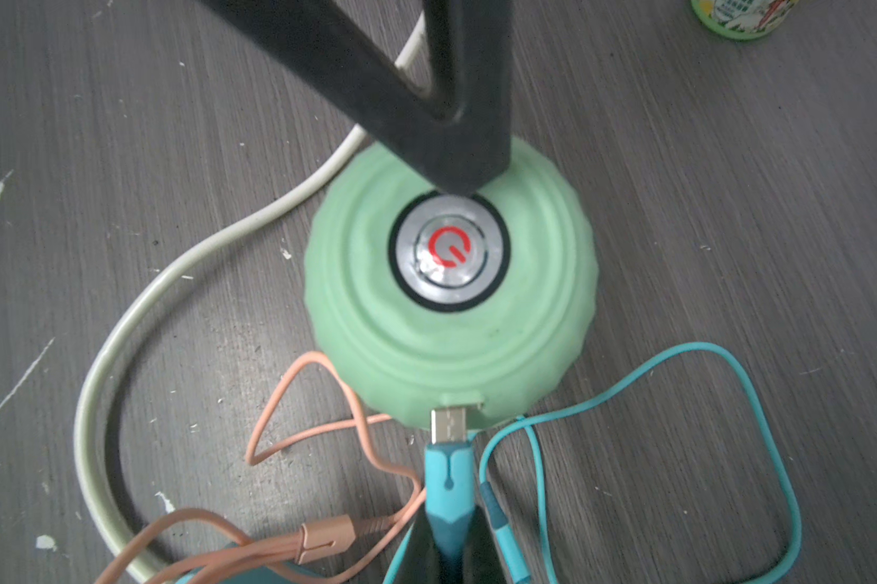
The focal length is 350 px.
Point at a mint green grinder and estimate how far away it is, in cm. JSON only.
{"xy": [452, 284], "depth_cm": 8.1}
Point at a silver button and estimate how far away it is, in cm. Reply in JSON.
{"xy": [448, 241], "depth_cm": 8.2}
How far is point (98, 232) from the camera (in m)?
0.202
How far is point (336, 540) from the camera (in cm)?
14.9
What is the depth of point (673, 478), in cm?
18.0
